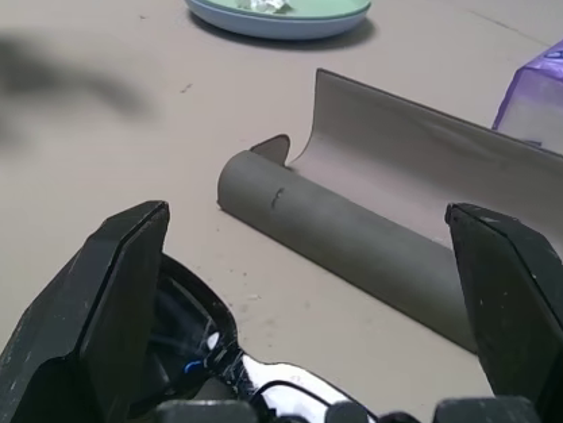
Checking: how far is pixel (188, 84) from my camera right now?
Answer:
375mm.
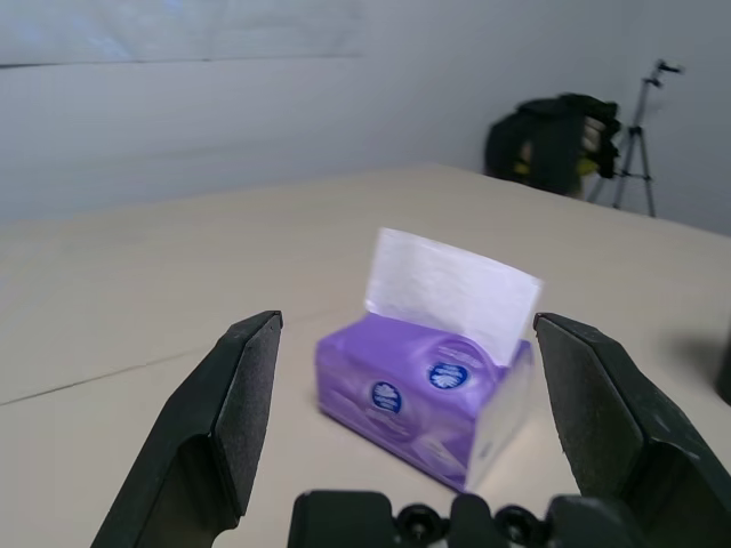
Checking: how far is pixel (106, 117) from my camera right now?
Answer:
1171mm.
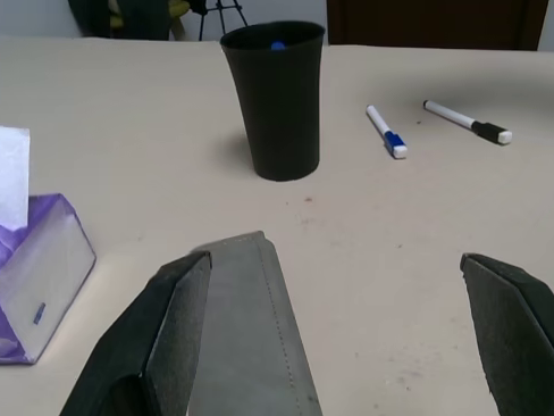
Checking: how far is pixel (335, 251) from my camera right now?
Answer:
303mm.
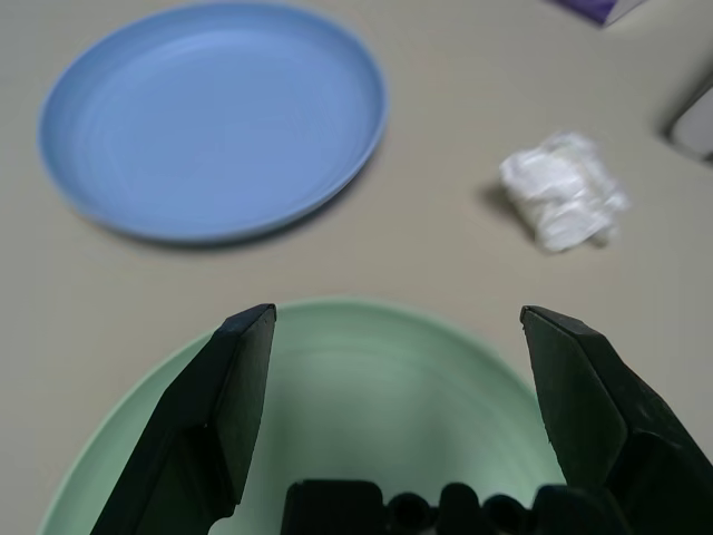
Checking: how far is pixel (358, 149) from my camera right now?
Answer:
240mm.
